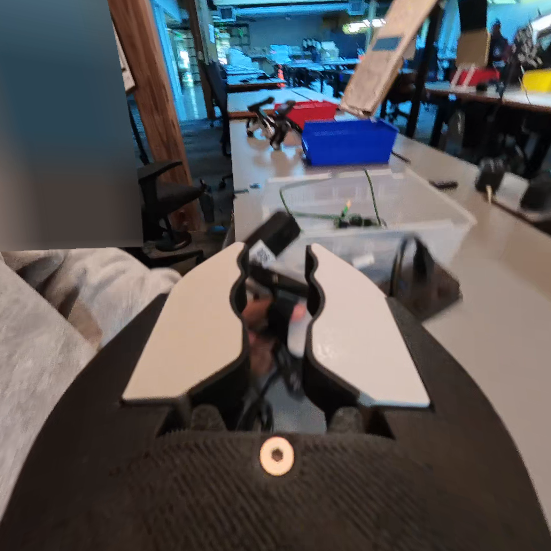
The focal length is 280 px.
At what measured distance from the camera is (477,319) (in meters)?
0.376

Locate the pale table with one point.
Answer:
(505,416)

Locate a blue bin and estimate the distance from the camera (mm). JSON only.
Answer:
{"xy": [349, 141], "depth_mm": 875}

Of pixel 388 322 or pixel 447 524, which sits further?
pixel 388 322

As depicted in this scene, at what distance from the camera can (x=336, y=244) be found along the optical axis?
0.387 meters

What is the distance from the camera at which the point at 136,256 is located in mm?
1270

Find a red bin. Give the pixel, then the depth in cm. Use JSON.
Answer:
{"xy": [309, 110], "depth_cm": 131.5}

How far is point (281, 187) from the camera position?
1.752ft

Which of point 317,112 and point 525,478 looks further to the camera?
point 317,112

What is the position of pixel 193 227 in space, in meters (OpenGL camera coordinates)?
(-0.598, 0.361, -2.037)

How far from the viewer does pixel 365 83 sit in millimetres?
1148

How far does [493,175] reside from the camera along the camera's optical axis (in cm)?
64.9

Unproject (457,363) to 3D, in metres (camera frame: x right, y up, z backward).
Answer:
(0.048, -0.023, -0.074)

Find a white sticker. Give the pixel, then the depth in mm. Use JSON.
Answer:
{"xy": [262, 253], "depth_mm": 329}

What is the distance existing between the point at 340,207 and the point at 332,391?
1.775ft

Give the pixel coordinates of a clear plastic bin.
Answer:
(414,217)

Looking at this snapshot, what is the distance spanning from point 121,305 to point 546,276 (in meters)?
0.602

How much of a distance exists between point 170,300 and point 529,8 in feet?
26.376

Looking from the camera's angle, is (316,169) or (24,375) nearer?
(24,375)

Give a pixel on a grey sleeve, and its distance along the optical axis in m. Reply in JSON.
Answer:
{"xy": [16, 344], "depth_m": 0.229}

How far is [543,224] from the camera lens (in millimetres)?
546

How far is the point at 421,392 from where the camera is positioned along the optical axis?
0.067m

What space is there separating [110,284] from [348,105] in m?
1.298
